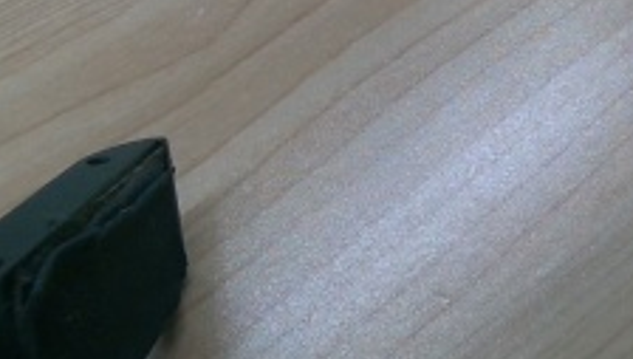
The spot at <462, 156> — depth?
1. 10.7 centimeters 2. 5.0 centimeters
Answer: 1. 10.7 centimeters
Which is further off, the spot at <77, 52> or the spot at <459, 247>?
1. the spot at <459, 247> 2. the spot at <77, 52>
Answer: 2. the spot at <77, 52>
The spot at <357, 165> to the spot at <300, 35>, how far?
1. 4.9 centimeters 2. 3.0 centimeters
Answer: 2. 3.0 centimeters
Guess how far the spot at <170, 193> is from the lens.
1. 5.4 centimeters 2. 14.9 centimeters 3. 9.0 centimeters 4. 24.6 centimeters
Answer: 3. 9.0 centimeters
How far is the spot at <52, 269> from me, looking through this camera?
1. 12.4 centimeters 2. 23.0 centimeters 3. 42.6 centimeters 4. 6.7 centimeters
Answer: 4. 6.7 centimeters
